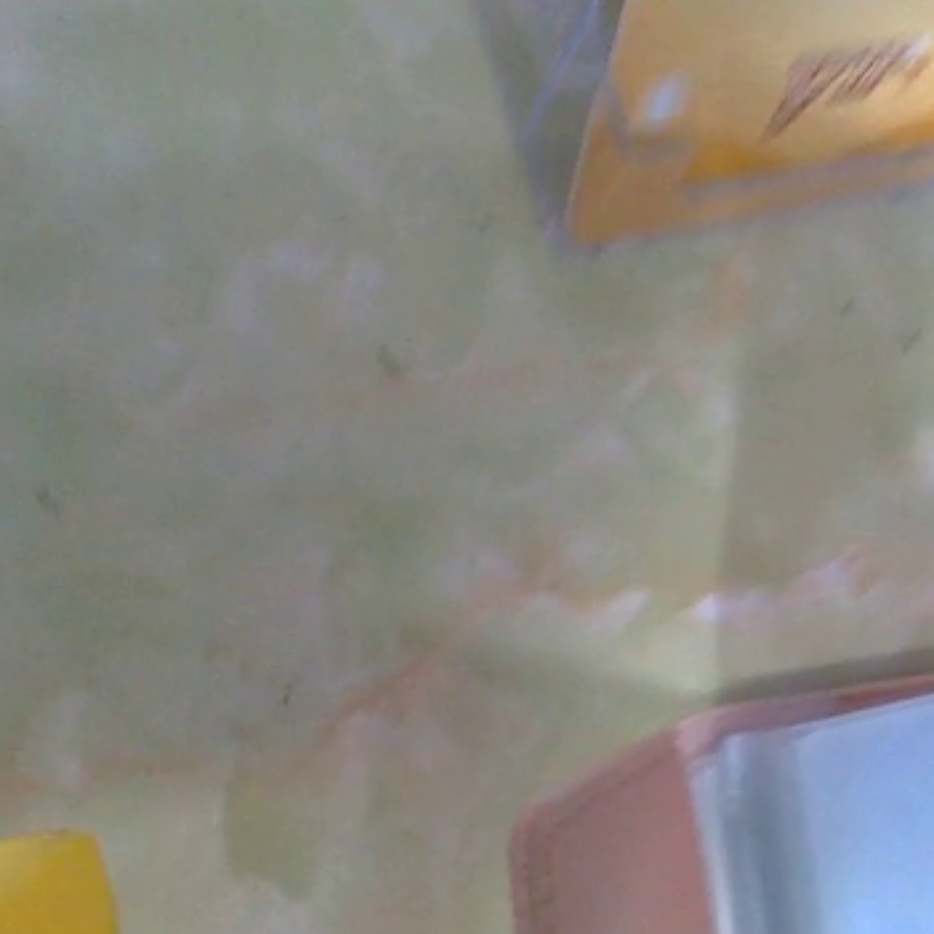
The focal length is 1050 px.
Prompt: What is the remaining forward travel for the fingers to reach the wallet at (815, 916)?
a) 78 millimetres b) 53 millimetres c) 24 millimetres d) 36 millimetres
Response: b

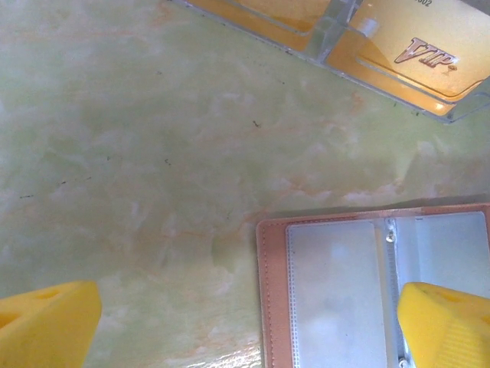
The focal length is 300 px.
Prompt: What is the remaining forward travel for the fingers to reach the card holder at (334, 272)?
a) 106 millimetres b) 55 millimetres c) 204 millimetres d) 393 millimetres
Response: b

